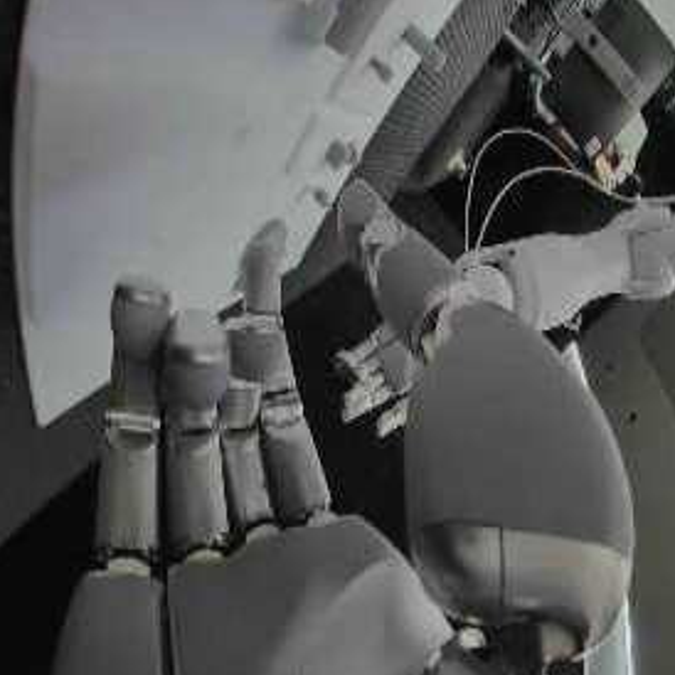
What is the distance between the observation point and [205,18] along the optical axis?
0.117m

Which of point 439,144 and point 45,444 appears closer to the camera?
point 45,444

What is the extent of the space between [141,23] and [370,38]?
194 mm

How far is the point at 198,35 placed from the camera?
12.1cm

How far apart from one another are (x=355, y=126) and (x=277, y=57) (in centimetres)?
18.0

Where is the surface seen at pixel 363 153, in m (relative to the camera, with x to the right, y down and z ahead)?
(0.036, -0.203, 0.430)

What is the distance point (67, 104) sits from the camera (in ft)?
0.297

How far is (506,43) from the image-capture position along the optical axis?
909 millimetres

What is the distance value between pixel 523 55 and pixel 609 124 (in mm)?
365

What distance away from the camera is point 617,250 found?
368 millimetres

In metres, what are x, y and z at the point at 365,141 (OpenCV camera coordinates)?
(0.036, -0.199, 0.390)

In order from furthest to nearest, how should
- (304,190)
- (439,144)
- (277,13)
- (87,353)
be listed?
(439,144) → (304,190) → (87,353) → (277,13)

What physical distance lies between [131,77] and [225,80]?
5.9 centimetres

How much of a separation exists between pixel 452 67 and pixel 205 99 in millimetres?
468

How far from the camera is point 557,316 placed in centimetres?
39.5

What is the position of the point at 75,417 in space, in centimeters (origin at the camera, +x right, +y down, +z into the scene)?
(-23.5, 5.9, 23.8)

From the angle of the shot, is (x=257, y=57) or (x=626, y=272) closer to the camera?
(x=257, y=57)

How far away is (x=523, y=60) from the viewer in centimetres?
91.3

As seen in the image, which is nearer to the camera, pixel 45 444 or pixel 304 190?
pixel 45 444

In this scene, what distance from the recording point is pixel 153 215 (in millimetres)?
179

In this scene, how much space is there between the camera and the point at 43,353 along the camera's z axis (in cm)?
15.8

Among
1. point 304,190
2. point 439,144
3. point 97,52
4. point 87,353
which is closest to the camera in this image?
point 97,52

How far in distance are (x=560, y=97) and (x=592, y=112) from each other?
0.134 metres
